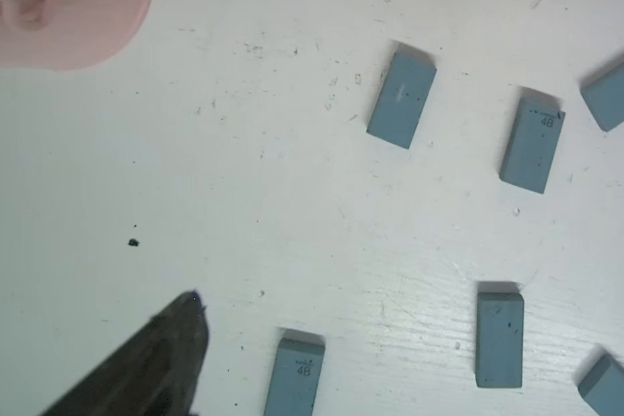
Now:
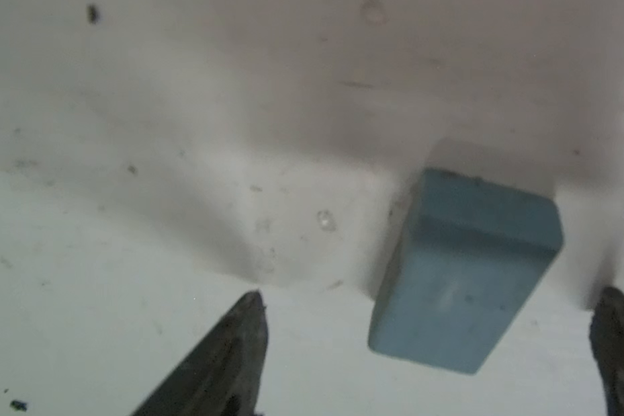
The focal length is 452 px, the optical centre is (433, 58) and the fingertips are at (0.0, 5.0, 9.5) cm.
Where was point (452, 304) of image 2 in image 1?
[401, 97]
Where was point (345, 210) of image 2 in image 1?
[365, 74]
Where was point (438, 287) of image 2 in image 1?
[397, 90]
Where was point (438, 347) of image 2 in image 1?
[395, 127]
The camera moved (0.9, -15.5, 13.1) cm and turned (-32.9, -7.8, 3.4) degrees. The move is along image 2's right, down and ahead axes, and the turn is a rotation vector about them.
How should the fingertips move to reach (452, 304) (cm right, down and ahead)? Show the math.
In image 1: (401, 97)
Lens distortion: small
Corrected for the turn = (401, 97) rotated by (32.9, 7.8, -3.4) degrees = (458, -182)
Parallax in y = -182 - 304 = -486 px
Pixels from centre = -182 - 58 = -240 px
Depth = (focal length · move down - pixels from centre · move ahead) / parallax = (452 · (-15.5) - (-240) · 13.1) / (-486) = (-7006 - (-3144)) / (-486) = -3862 / (-486) = 7.9 cm
Right of the camera ≈ 0.3 cm
Down from the camera ≈ 4.1 cm
From the fingertips = (right, down, depth) - fingertips = (0.3, 4.1, 7.9) - (0.0, 5.0, 9.5) = (0.3, -0.9, -1.6) cm
Is that point where the fingertips would close? maybe
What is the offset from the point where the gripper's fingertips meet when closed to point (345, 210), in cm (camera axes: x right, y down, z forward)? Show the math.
In image 1: (365, 74)
Lens distortion: small
Corrected for the turn = (365, 74) rotated by (32.9, 7.8, -3.4) degrees = (415, -208)
Parallax in y = -208 - 210 = -418 px
Pixels from centre = -208 - 58 = -266 px
Depth = (focal length · move down - pixels from centre · move ahead) / parallax = (452 · (-15.5) - (-266) · 13.1) / (-418) = (-7006 - (-3484.6)) / (-418) = -3521.4 / (-418) = 8.4 cm
Right of the camera = (x - centre x) · depth / focal length = (345 - 433) · 8.4 / 452 = -1.6 cm
Down from the camera = (y - centre y) · depth / focal length = (210 - 58) · 8.4 / 452 = 2.8 cm
From the fingertips = (right, down, depth) - fingertips = (-1.6, 2.8, 8.4) - (0.0, 5.0, 9.5) = (-1.6, -2.2, -1.1) cm
Is that point where the fingertips would close? no
